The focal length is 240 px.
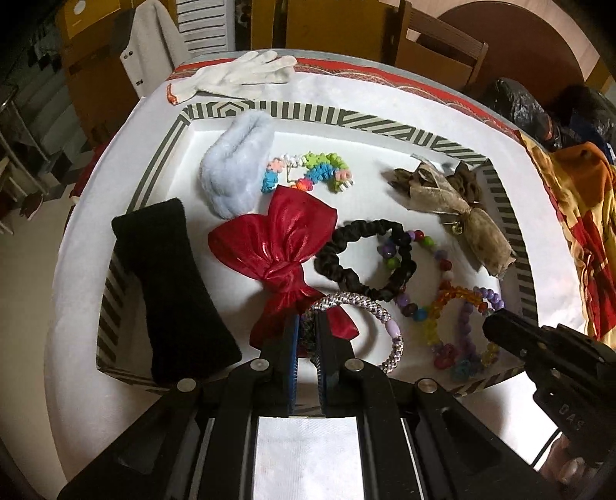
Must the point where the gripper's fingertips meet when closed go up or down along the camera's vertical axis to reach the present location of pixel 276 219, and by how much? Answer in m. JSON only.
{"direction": "up", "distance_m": 0.059}

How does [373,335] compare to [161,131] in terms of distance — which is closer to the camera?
[373,335]

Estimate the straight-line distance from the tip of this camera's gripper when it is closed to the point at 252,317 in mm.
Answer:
38

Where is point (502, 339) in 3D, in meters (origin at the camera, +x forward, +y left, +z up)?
(0.108, -0.125, -0.053)

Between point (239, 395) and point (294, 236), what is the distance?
10.1cm

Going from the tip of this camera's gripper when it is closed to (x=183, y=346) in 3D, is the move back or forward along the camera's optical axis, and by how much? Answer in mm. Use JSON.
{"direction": "back", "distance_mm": 26}

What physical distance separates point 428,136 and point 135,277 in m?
0.279

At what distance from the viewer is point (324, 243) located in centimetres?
15.3

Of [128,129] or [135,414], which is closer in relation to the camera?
[135,414]

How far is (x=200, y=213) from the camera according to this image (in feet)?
0.538

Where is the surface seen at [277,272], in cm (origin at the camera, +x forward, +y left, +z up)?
(13.5, 1.8, -0.8)

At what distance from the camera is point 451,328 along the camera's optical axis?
156 millimetres

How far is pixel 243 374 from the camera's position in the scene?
0.240 feet

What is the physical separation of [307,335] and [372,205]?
119mm

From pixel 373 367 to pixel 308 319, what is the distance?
5.4cm

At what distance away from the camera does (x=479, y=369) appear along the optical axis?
0.452 feet

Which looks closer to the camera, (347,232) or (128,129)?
(347,232)

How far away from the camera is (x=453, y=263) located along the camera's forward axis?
178mm

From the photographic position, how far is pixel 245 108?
0.583ft

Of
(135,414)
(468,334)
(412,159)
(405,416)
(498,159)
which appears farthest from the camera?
(498,159)

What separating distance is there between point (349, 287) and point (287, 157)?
0.121 meters

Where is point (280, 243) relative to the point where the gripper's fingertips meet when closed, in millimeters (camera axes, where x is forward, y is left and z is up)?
(13, 17, 44)

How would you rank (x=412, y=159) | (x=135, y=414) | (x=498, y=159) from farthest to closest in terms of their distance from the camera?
(x=498, y=159) > (x=412, y=159) > (x=135, y=414)

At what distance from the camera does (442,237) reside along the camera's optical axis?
0.185 metres

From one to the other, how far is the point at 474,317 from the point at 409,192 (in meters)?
0.124

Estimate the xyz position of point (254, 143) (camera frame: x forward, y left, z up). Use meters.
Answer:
(0.139, 0.035, 0.075)

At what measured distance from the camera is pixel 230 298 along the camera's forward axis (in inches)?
5.74
